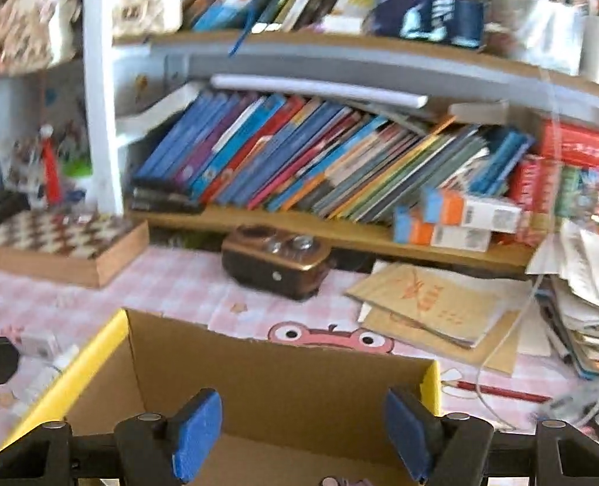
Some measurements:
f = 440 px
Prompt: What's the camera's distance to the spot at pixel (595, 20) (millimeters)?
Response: The spot at pixel (595, 20) sits about 424 mm away.

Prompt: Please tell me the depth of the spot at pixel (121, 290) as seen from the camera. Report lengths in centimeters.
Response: Depth: 56 cm.

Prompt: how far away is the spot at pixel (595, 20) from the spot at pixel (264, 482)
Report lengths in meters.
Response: It's about 0.65 m.

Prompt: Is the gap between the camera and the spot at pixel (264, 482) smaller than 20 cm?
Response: No.

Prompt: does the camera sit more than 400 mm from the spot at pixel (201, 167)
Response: Yes.

